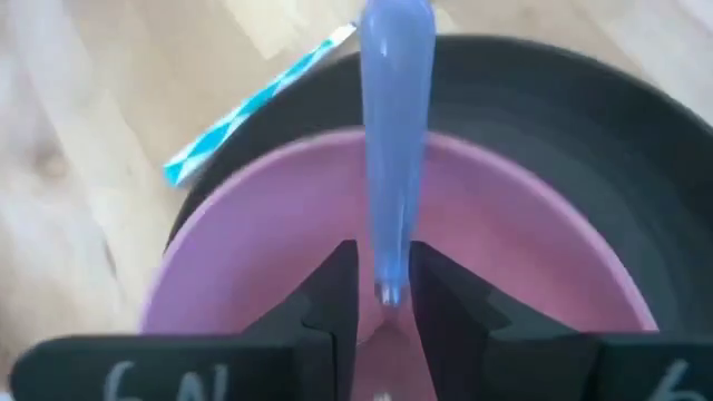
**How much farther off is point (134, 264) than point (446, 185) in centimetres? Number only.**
9.9

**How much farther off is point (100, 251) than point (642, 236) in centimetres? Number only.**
7.5

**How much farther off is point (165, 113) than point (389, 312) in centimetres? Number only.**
6.8

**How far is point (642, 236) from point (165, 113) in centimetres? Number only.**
25.7

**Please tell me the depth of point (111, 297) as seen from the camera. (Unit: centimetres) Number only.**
21.2

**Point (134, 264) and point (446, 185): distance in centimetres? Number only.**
19.3

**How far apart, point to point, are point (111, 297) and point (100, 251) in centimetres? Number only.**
3.0

